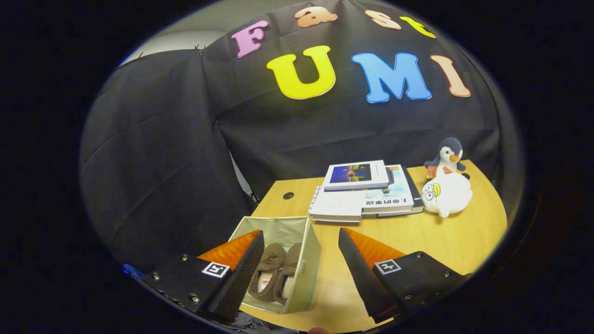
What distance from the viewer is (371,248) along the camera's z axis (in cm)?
9.6

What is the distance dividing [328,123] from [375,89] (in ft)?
1.00

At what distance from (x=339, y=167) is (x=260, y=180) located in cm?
62.2

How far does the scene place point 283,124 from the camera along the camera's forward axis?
2.496ft

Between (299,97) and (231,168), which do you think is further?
(231,168)

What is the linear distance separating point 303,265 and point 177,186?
30.59 inches

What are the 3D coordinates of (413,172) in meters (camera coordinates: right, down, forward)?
(0.524, -0.003, 0.578)

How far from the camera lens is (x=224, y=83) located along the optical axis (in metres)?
0.69

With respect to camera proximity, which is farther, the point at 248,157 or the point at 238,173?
the point at 238,173

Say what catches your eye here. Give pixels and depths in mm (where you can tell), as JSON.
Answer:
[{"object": "open pale fabric storage box", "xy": [310, 260], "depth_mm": 288}, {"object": "white plush toy", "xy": [448, 195]}, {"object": "penguin plush", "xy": [448, 155]}]

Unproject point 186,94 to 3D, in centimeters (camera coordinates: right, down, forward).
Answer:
(-68.9, -54.0, 59.0)

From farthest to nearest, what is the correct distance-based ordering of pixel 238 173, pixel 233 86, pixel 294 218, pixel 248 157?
pixel 238 173 > pixel 248 157 > pixel 233 86 > pixel 294 218

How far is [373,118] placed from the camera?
2.027ft

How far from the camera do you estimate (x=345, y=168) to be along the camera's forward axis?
0.61 metres

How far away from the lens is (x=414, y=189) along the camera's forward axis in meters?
0.44

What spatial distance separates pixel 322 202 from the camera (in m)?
0.50

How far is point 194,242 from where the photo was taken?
0.64m

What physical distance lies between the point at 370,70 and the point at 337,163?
583 millimetres
